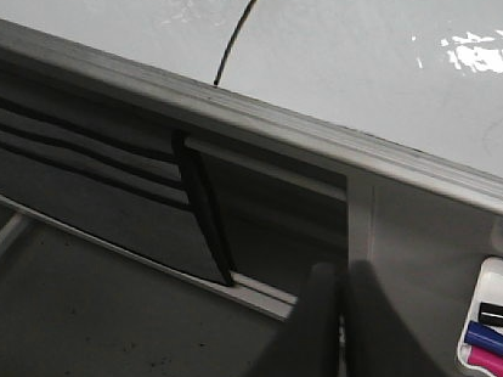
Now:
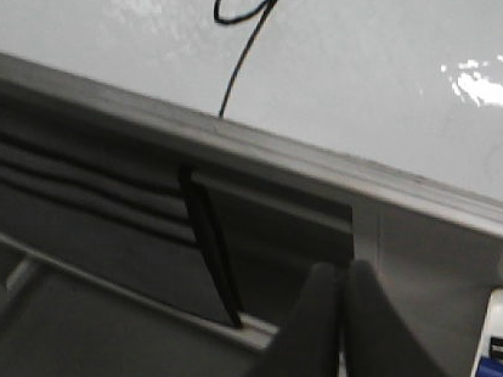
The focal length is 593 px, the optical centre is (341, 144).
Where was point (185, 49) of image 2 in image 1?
[179, 15]
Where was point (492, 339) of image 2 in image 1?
[482, 305]
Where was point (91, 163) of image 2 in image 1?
[83, 126]
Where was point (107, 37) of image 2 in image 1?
[98, 0]
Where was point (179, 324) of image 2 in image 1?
[171, 278]
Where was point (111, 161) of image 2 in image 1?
[103, 124]
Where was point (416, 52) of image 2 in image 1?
[416, 25]
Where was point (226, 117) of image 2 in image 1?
[221, 86]
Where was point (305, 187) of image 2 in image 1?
[301, 158]
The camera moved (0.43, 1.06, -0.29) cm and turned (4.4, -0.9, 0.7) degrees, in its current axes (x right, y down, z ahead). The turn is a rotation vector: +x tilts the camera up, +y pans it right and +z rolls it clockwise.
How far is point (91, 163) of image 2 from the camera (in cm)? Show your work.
Match in image 1: (83, 126)
Lens distortion: small
Corrected for the turn = (83, 126) rotated by (-4.4, 0.9, -0.7) degrees = (94, 175)
Shift in y = 175 - 163 = 12 px
Pixels from centre = 175 - 144 = 31 px
Depth = (focal length * move down - pixels from centre * move ahead) / shift = (593 * 1.06 - 31 * (-0.29)) / 12 = (628.58 - (-8.99)) / 12 = 637.57 / 12 = 53.1 cm
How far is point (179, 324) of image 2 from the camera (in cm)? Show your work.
Match in image 1: (171, 278)
Lens distortion: small
Corrected for the turn = (171, 278) rotated by (-4.4, 0.9, -0.7) degrees = (180, 328)
Shift in y = 328 - 324 = 4 px, too small to triangulate
Depth by eye ~ 119.0 cm
